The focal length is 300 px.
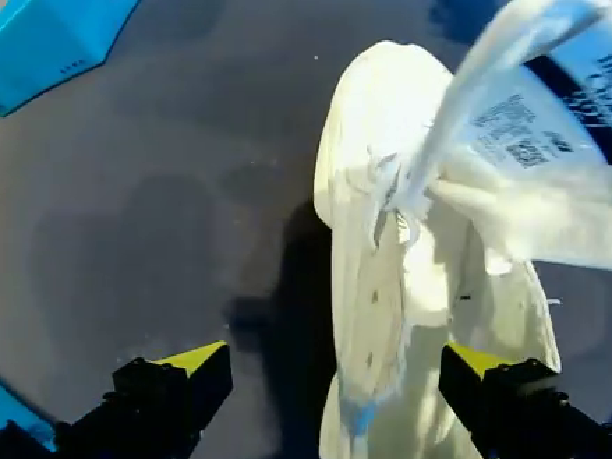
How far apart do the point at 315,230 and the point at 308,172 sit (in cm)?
4.0

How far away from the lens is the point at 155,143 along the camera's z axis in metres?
0.210

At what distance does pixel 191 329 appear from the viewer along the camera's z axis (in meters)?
0.183

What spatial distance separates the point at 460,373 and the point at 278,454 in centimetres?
15.7

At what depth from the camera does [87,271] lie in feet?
0.651

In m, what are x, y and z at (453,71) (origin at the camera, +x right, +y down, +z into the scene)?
(0.120, -0.134, 0.199)

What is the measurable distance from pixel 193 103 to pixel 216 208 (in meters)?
0.095

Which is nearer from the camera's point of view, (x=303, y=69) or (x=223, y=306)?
(x=223, y=306)

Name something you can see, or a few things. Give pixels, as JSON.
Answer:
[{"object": "tongue", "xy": [576, 131]}]

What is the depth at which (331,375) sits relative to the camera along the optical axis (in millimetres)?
172

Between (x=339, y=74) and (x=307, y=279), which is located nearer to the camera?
(x=307, y=279)

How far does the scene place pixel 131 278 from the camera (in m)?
0.193

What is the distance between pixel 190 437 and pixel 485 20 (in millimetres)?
389

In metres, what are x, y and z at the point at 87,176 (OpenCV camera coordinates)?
(-0.203, -0.049, 0.214)

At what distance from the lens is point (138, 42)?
238 millimetres

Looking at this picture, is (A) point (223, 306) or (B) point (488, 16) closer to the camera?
(A) point (223, 306)

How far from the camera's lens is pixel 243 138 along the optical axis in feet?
0.666

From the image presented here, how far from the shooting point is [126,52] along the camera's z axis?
0.779 feet
